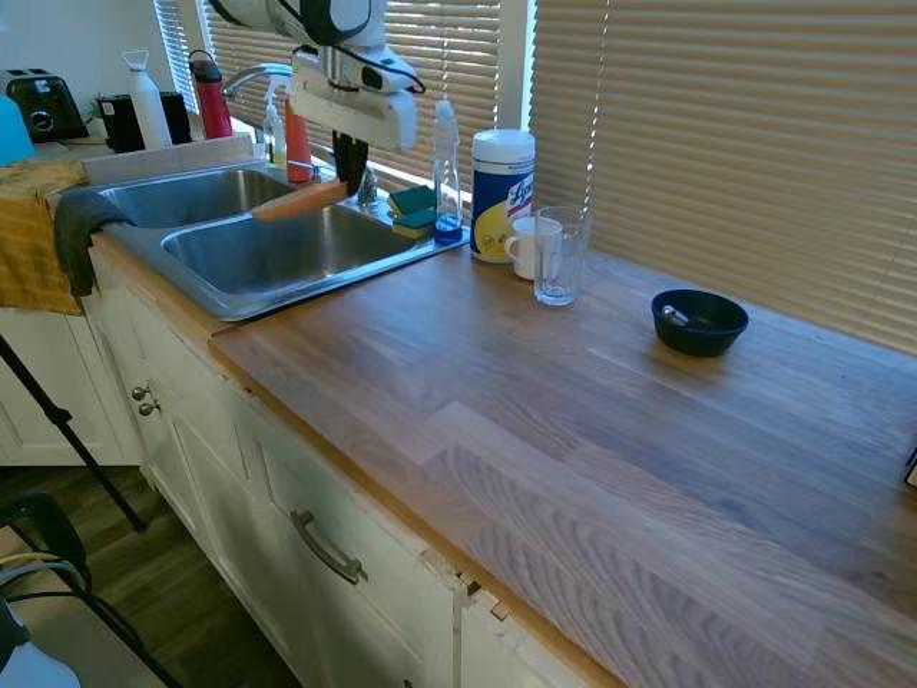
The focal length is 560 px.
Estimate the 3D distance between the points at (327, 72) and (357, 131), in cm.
8.2
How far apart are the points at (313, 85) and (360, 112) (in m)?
0.085
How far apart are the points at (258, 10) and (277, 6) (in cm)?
3.2
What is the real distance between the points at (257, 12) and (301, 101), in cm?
18.0
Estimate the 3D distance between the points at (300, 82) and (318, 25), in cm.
19.4
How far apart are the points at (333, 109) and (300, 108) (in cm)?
6.2
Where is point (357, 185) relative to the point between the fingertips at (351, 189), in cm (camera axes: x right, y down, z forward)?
1.1, -0.4, -1.1
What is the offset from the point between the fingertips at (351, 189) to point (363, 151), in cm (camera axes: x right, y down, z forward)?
2.6, -4.1, -5.1
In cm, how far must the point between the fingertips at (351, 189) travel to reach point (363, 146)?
7.8
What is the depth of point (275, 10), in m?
0.601
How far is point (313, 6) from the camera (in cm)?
58.6
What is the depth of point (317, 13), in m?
0.592
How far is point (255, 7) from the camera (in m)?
0.613
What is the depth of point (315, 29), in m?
0.605
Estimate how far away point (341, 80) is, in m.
0.729
